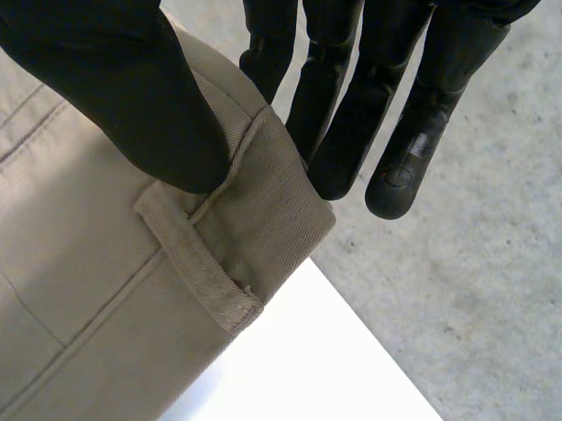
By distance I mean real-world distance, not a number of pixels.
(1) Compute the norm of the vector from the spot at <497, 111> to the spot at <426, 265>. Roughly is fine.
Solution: 25 cm
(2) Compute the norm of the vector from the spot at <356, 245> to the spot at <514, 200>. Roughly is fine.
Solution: 25 cm
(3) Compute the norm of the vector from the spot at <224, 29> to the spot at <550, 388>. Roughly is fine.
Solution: 82 cm
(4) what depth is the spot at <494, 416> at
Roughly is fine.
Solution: 56 cm
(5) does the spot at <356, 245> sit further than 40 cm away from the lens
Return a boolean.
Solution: true
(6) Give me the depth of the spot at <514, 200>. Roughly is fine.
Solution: 52 cm
